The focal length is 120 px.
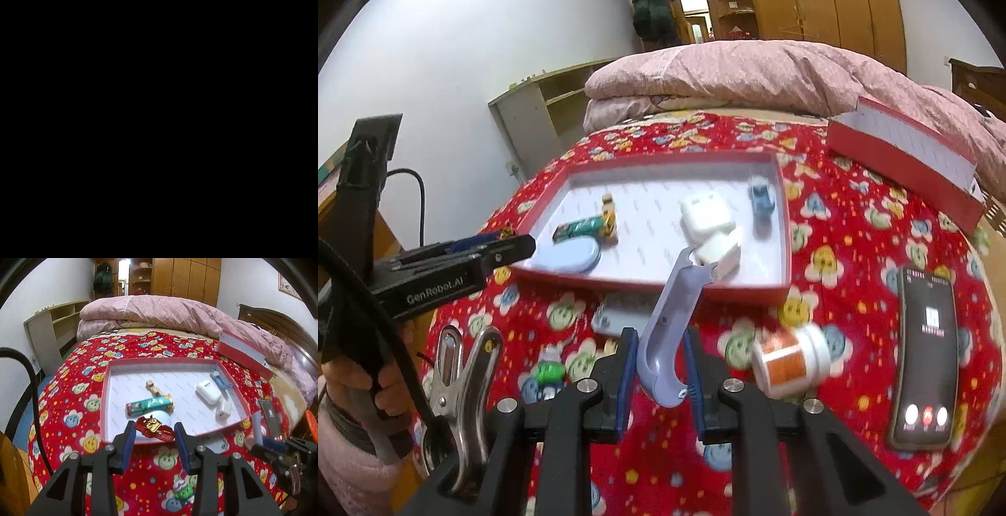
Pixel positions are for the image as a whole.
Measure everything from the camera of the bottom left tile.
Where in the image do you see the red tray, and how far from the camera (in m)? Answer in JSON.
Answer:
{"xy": [103, 397], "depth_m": 0.193}

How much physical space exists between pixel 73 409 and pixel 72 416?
0.63 inches

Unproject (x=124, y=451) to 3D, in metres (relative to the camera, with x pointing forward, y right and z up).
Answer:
(0.078, -0.021, -0.041)

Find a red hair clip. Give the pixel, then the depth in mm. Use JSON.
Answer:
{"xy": [154, 430], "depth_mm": 112}

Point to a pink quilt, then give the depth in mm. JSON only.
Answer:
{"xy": [159, 311], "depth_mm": 602}

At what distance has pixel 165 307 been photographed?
0.609m

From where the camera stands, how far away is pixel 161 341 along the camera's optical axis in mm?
442

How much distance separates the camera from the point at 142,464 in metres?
0.160

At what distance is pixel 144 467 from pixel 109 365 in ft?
0.674

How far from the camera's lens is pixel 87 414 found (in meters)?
0.195

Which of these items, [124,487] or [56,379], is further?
[56,379]

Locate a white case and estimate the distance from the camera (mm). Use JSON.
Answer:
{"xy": [208, 392], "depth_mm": 228}

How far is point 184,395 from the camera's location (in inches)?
9.56

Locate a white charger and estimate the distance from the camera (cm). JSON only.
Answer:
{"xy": [224, 410], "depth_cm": 20.2}

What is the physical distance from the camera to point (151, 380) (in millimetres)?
261

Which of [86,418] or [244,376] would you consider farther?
[244,376]

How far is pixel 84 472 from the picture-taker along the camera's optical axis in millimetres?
63

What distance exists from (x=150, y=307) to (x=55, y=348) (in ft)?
3.235

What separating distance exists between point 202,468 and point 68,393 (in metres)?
0.270

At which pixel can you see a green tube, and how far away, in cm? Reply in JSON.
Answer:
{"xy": [149, 406], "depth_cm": 20.1}

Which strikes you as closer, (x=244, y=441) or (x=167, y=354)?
(x=244, y=441)

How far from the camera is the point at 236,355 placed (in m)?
0.372

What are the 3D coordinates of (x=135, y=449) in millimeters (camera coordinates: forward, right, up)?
(172, -28, -87)
